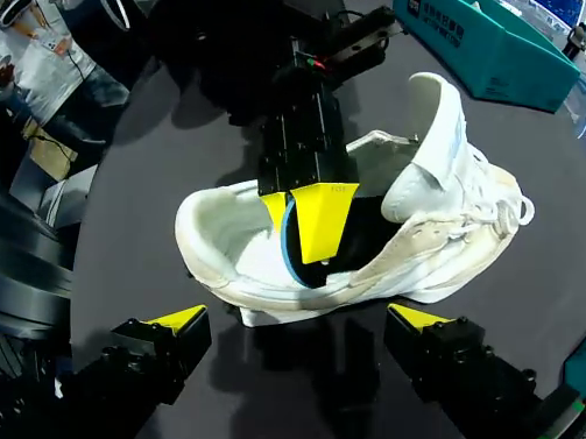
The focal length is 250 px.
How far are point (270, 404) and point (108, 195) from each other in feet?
1.055

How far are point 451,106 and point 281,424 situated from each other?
237 mm

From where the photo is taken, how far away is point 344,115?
277 mm

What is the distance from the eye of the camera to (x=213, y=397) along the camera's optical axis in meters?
0.166

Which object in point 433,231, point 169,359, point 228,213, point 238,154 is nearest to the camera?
point 169,359

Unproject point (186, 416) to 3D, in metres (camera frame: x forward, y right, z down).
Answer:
(0.158, -0.099, 0.181)

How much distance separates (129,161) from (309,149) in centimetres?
30.9

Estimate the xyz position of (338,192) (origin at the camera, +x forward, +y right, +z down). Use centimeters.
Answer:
(10.5, 1.9, -1.2)

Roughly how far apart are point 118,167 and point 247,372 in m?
0.321

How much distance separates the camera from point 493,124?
0.257 m

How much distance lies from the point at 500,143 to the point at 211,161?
385 millimetres

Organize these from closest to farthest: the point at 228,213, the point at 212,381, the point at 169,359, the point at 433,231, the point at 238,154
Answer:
1. the point at 169,359
2. the point at 433,231
3. the point at 228,213
4. the point at 212,381
5. the point at 238,154

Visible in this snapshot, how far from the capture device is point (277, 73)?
105 mm

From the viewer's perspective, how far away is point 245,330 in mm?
191

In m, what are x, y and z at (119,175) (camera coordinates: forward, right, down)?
(0.285, -0.247, -0.063)

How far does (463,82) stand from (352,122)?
0.247m

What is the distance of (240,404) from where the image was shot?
0.535 ft

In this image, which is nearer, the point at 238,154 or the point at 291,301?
the point at 291,301

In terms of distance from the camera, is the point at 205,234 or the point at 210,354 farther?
the point at 210,354

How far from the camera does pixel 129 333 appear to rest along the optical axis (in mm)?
63

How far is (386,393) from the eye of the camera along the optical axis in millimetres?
155

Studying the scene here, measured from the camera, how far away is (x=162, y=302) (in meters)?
0.207
